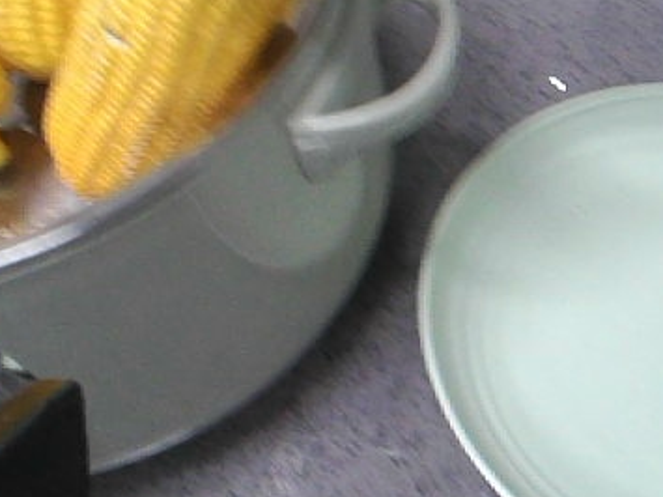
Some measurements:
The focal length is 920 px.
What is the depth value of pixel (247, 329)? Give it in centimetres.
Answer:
28.8 cm
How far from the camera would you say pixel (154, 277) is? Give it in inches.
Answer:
9.8 in
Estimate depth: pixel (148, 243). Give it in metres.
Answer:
0.242 m
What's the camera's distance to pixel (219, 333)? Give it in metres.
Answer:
0.280 m
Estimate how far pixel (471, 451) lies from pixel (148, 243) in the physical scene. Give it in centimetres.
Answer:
12.3 cm
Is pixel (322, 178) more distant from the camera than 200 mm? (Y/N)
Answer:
Y
